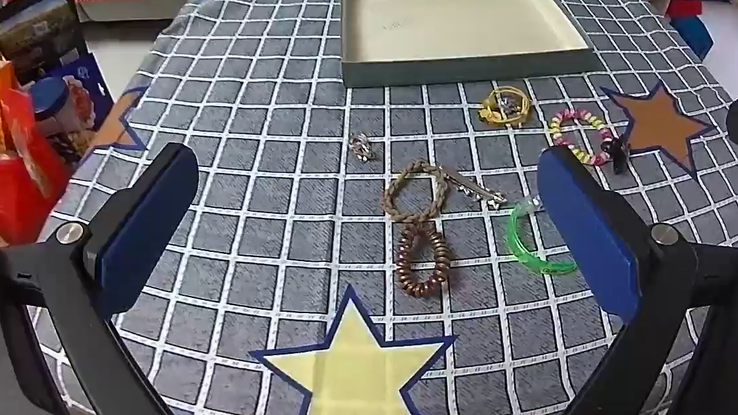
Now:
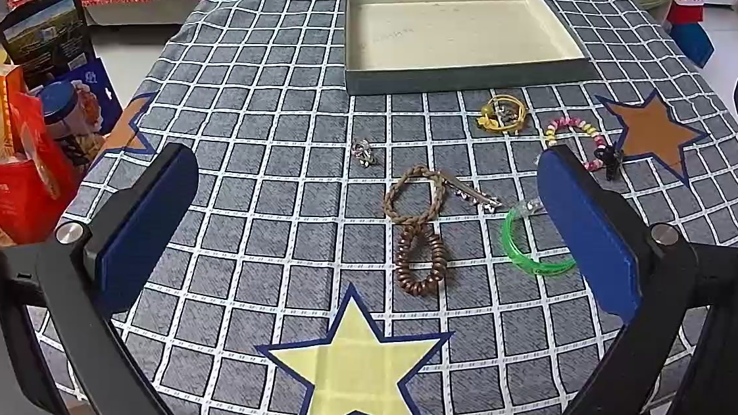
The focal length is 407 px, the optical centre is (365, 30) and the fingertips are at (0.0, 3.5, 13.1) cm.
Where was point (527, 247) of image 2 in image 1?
[533, 245]
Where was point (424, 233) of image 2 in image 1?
[426, 231]
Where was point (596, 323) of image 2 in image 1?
[606, 323]
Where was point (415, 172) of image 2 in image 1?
[415, 167]
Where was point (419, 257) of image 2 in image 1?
[421, 256]
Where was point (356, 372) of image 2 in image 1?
[355, 379]
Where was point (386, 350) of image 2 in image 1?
[387, 355]
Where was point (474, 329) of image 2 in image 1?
[479, 332]
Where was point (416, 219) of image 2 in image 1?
[417, 216]
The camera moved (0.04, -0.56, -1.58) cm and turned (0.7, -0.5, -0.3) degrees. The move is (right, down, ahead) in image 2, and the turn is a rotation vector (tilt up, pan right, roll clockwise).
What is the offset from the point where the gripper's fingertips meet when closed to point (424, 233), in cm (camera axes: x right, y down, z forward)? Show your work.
Match in image 1: (426, 231)
Lens distortion: too large to triangulate
Estimated depth ~ 28.8 cm
Right of the camera ~ 4.6 cm
Down from the camera ~ 15.9 cm
From the fingertips = (right, down, depth) - fingertips = (4.6, 15.9, 28.8) - (0.0, 3.5, 13.1) = (4.6, 12.4, 15.7) cm
Between the fingers? no
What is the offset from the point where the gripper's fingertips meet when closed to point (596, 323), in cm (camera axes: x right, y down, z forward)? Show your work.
Match in image 1: (606, 323)
Lens distortion: too large to triangulate
Estimated depth ~ 20.6 cm
Right of the camera ~ 17.1 cm
Down from the camera ~ 21.8 cm
From the fingertips = (right, down, depth) - fingertips = (17.1, 21.8, 20.6) - (0.0, 3.5, 13.1) = (17.1, 18.3, 7.5) cm
Between the fingers? no
